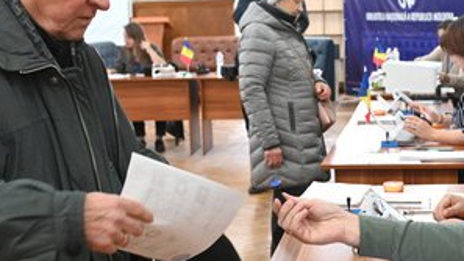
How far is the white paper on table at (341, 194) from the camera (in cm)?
334.8
